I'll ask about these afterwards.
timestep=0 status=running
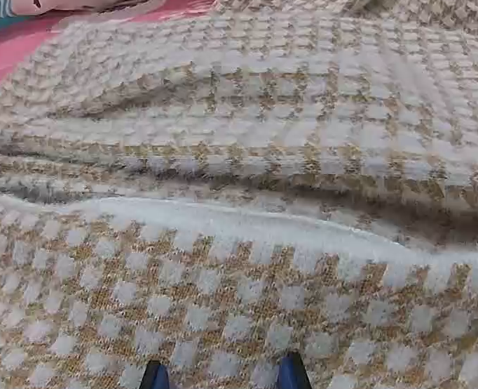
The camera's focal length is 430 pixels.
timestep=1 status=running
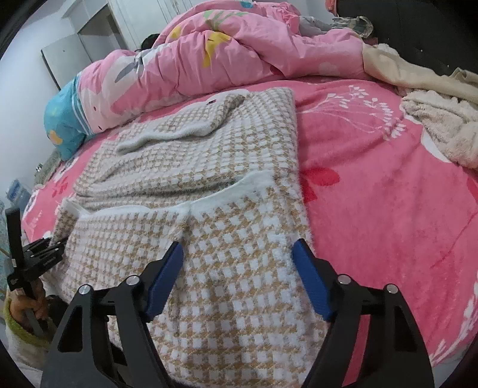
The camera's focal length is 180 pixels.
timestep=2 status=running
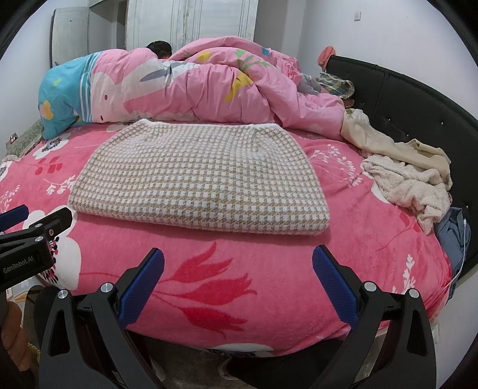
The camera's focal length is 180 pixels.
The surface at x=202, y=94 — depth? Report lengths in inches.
Measured from the camera, the surface at x=202, y=94 is 19.7 in away.

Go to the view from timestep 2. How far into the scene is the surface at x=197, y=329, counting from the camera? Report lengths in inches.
The estimated depth of the surface at x=197, y=329 from the camera is 7.3 in.

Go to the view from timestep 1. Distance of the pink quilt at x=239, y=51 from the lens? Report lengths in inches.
Measured from the camera, the pink quilt at x=239, y=51 is 13.5 in away.

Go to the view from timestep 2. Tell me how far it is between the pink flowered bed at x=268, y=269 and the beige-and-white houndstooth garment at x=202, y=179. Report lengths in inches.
From the pink flowered bed at x=268, y=269 to the beige-and-white houndstooth garment at x=202, y=179 it is 6.3 in.

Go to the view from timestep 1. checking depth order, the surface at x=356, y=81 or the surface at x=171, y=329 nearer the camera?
Between the surface at x=356, y=81 and the surface at x=171, y=329, the lens is nearest to the surface at x=171, y=329.

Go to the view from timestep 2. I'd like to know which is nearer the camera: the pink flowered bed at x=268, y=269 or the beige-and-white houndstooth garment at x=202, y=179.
Between the beige-and-white houndstooth garment at x=202, y=179 and the pink flowered bed at x=268, y=269, the nearer to the camera turns out to be the pink flowered bed.

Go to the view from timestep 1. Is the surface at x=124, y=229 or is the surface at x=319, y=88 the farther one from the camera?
Seen from the camera, of the surface at x=124, y=229 and the surface at x=319, y=88 the further one is the surface at x=319, y=88.

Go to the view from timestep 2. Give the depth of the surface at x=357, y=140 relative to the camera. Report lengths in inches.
The z-distance from the camera to the surface at x=357, y=140 is 19.9 in.

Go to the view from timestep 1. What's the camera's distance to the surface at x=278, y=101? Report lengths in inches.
Seen from the camera, the surface at x=278, y=101 lies at a depth of 8.4 in.

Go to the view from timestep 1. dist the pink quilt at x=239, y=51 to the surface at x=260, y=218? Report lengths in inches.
The direct distance between the pink quilt at x=239, y=51 and the surface at x=260, y=218 works out to 16.8 in.

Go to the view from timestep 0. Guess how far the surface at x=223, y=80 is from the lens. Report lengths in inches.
As far as I can tell, the surface at x=223, y=80 is 7.4 in from the camera.

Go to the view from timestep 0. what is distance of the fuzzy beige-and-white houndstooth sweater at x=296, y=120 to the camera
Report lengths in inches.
The fuzzy beige-and-white houndstooth sweater at x=296, y=120 is at a depth of 6.6 in.

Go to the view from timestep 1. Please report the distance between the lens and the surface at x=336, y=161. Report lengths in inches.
Relative to the camera, the surface at x=336, y=161 sits at a depth of 7.3 in.

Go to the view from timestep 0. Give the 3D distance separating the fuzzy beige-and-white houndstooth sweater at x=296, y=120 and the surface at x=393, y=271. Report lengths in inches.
The Euclidean distance from the fuzzy beige-and-white houndstooth sweater at x=296, y=120 to the surface at x=393, y=271 measures 3.1 in.

